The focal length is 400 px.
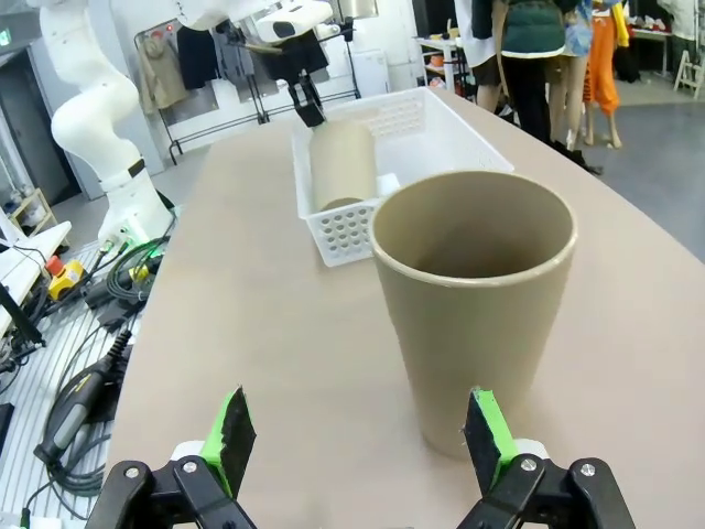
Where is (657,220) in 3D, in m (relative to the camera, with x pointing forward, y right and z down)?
(1.656, 1.569, -0.314)

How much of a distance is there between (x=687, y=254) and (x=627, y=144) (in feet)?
9.093

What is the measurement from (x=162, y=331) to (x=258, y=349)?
0.127 meters

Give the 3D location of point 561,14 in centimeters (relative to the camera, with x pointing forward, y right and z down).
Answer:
(141.0, 96.6, -125.3)

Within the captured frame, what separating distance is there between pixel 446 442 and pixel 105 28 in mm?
3881

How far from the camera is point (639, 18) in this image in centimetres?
318.9

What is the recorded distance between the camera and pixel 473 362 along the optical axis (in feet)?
0.524

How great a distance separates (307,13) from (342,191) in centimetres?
22.9

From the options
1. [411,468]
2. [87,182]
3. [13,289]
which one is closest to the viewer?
[411,468]

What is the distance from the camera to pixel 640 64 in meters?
3.675

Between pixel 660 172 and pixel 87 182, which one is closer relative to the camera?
pixel 660 172

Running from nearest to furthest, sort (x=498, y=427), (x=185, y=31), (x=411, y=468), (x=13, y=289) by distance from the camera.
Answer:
1. (x=498, y=427)
2. (x=411, y=468)
3. (x=13, y=289)
4. (x=185, y=31)

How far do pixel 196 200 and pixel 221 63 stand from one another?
3.345 m

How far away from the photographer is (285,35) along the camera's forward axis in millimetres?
408

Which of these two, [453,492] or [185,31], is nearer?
[453,492]

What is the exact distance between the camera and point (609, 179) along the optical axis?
202.0 centimetres

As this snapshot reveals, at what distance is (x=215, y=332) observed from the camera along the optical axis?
371 millimetres

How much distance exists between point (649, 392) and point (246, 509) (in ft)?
0.972

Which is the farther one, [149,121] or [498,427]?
[149,121]

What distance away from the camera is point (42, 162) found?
11.630 feet

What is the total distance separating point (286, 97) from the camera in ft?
11.974

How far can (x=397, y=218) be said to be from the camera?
188mm

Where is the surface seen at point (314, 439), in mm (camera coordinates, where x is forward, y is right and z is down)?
(267, -29, 111)
